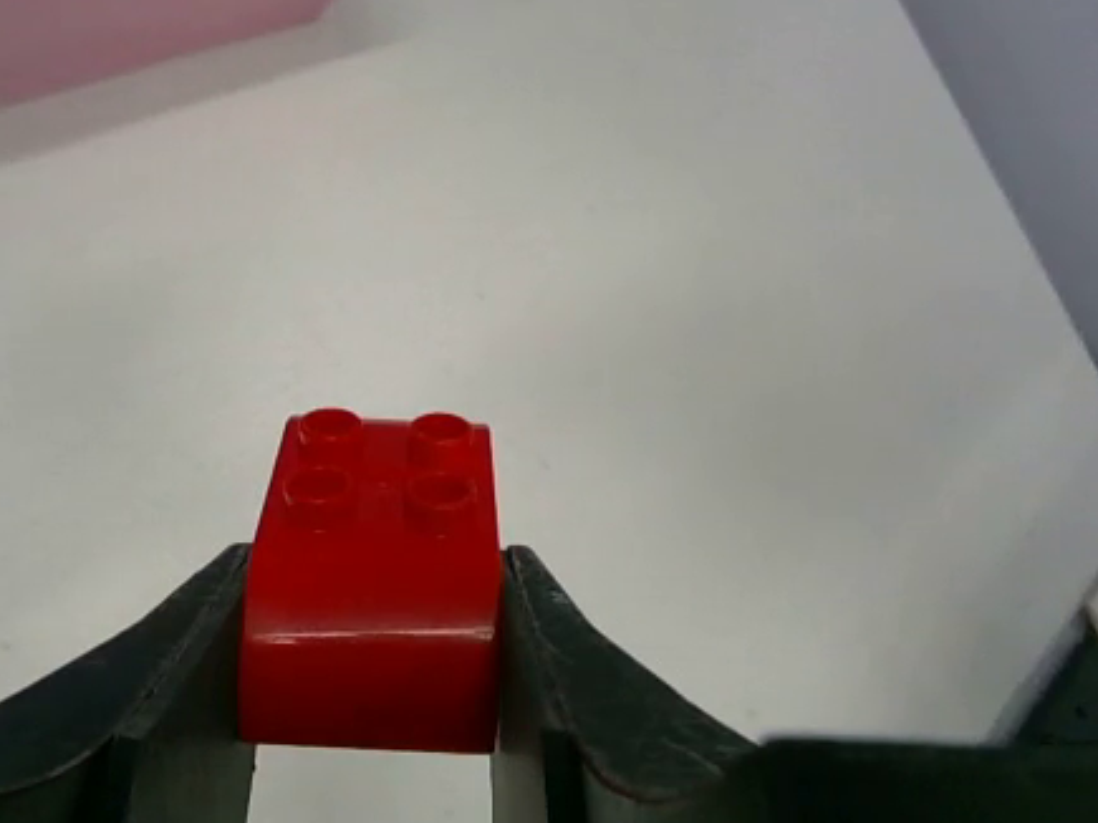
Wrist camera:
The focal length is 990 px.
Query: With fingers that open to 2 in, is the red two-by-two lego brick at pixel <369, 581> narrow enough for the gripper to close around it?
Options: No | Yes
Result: Yes
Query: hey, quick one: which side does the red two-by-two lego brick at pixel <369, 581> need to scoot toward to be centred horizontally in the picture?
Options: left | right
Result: right
